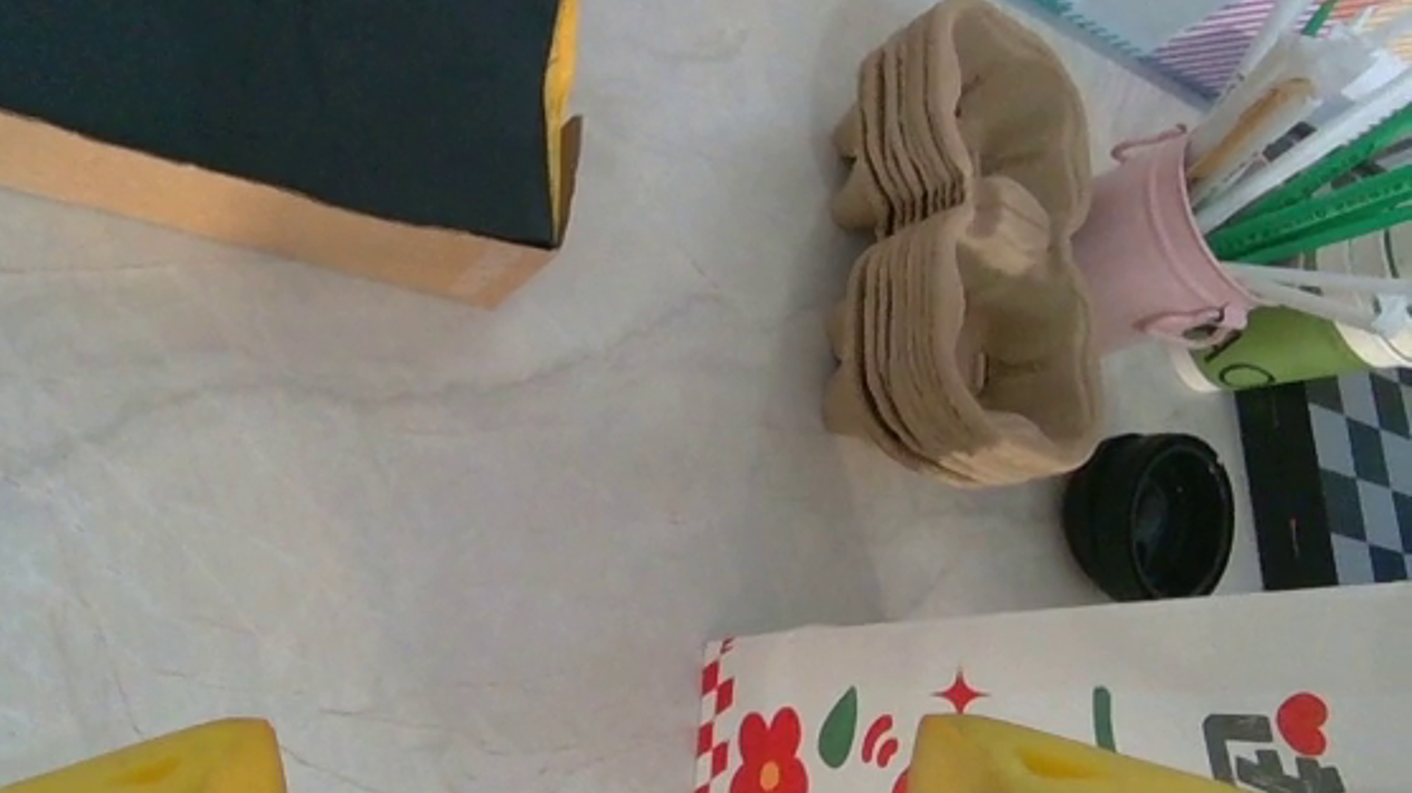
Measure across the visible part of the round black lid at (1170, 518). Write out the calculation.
True size ~ 9.2 cm
Edge pixels: (1060, 518), (1233, 518)
Size in the image = 1233 - 1060 = 173 px
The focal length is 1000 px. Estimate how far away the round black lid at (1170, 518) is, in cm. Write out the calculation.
Distance from the camera = focal length * true size / size in the image = 1000 * 9.2 / 173 = 53.2 cm
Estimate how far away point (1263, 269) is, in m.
0.432
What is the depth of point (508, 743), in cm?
34.7
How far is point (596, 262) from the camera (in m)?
0.418
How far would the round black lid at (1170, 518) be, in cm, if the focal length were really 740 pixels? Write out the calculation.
Distance from the camera = focal length * true size / size in the image = 740 * 9.2 / 173 = 39.4 cm
